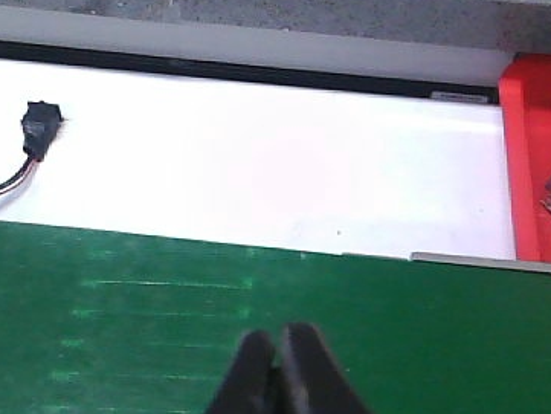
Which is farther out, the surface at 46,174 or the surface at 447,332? The surface at 46,174
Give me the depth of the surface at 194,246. 35.9 centimeters
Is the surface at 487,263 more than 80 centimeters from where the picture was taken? Nope
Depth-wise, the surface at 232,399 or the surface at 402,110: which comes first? The surface at 232,399
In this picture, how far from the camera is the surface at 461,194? 46.7 centimeters
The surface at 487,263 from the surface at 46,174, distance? 27.3 centimeters
